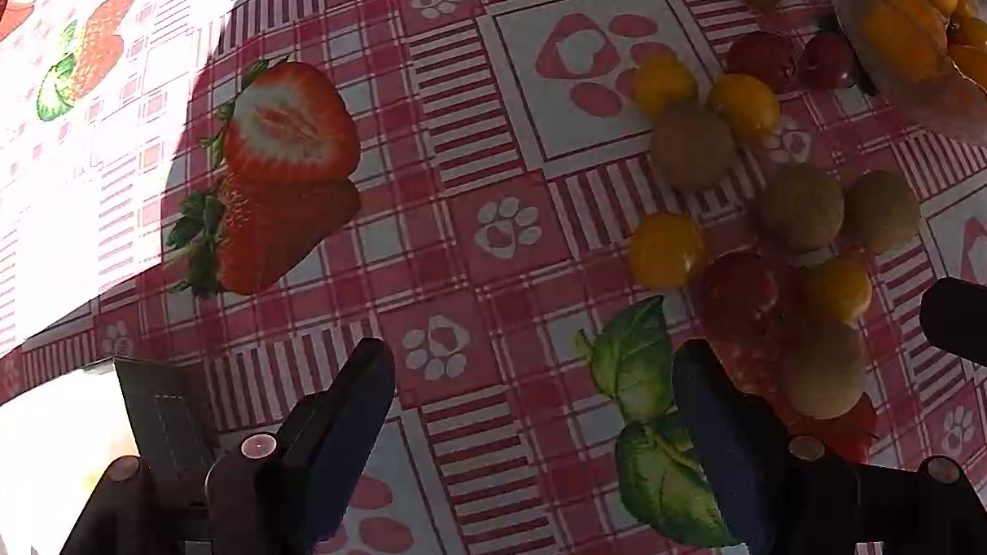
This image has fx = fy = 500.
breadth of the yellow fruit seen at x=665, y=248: 0.8 inches
